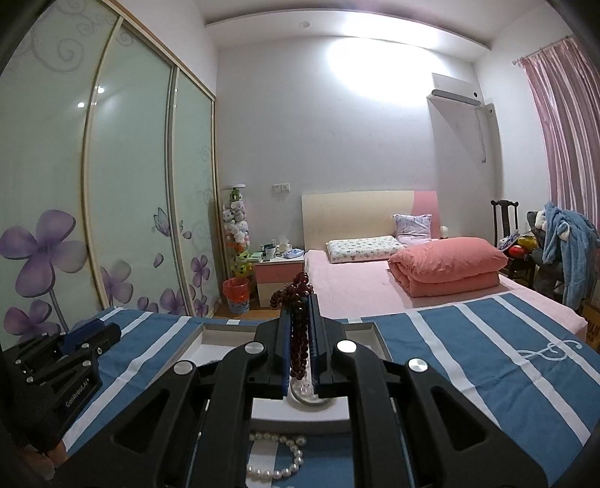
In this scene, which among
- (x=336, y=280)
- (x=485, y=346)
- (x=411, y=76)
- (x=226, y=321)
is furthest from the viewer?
(x=411, y=76)

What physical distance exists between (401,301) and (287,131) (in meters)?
1.90

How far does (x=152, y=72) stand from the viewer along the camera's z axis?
39.81 inches

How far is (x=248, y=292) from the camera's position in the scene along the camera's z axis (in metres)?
2.04

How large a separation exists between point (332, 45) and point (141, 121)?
2256mm

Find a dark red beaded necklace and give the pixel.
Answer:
(298, 300)

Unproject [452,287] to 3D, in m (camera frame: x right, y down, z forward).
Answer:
(0.844, 0.245, 1.069)

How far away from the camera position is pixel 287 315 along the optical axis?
103 millimetres

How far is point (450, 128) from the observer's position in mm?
2055

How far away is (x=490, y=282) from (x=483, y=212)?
68.10 inches

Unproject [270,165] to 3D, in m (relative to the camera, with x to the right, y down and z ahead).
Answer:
(-0.295, -0.782, 2.232)

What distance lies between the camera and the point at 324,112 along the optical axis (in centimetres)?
211.4

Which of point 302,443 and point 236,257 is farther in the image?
point 236,257

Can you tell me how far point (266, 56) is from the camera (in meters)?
2.00

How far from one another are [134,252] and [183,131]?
108.1 cm

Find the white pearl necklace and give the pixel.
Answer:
(279, 456)

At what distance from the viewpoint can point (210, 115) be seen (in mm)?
2075

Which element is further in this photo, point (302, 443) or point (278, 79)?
point (278, 79)

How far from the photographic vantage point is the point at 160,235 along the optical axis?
1.35 m
